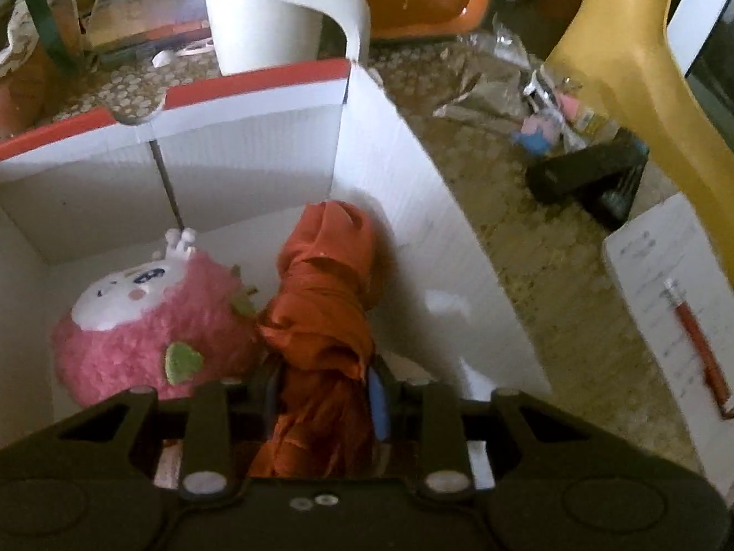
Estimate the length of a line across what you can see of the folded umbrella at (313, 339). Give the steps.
Actual span ≈ 3.9 cm
Endpoints: (261, 336), (374, 344)
Apparent span = √((374 − 261)² + (344 − 336)²) = 113 px
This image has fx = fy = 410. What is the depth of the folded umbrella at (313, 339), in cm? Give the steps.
Depth = focal length × actual span ÷ apparent span = 410 × 3.9 ÷ 113 = 14.2 cm
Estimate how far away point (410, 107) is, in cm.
32.9
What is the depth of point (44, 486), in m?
0.049
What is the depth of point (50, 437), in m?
0.062
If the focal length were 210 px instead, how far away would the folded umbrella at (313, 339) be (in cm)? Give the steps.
Depth = focal length × actual span ÷ apparent span = 210 × 3.9 ÷ 113 = 7.2 cm
